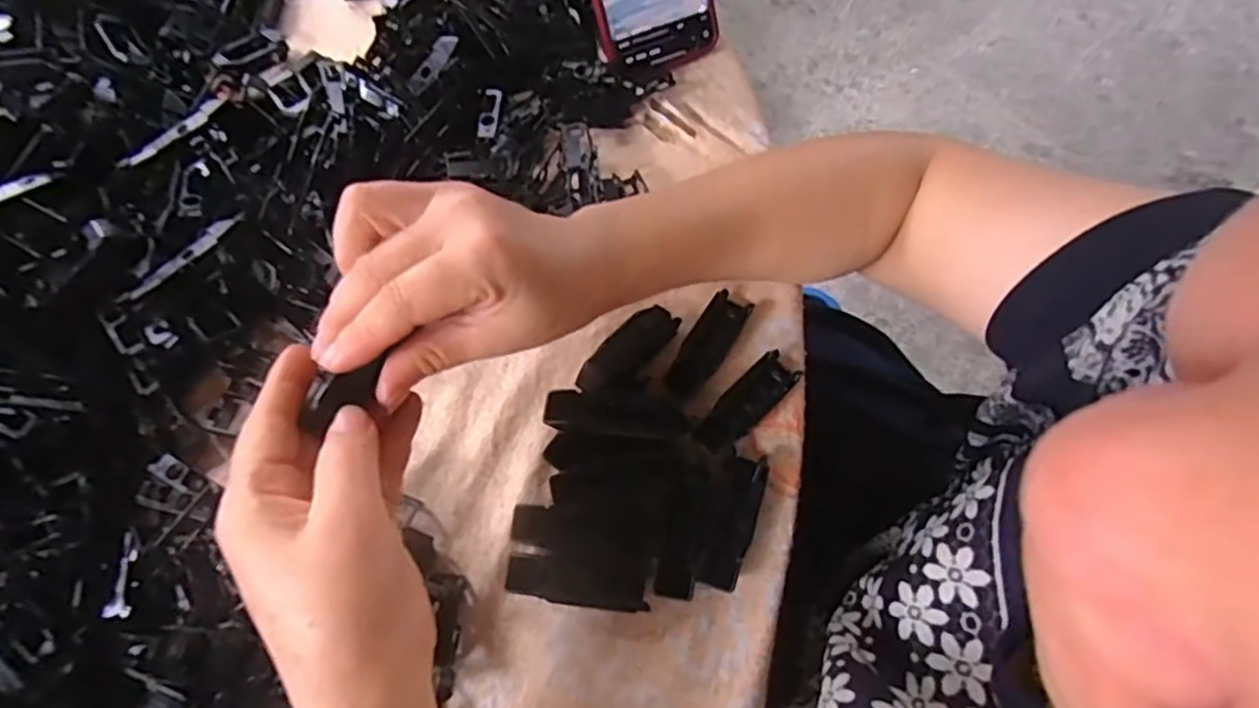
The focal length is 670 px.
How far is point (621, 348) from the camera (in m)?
0.350
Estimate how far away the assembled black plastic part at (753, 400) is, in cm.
35.0
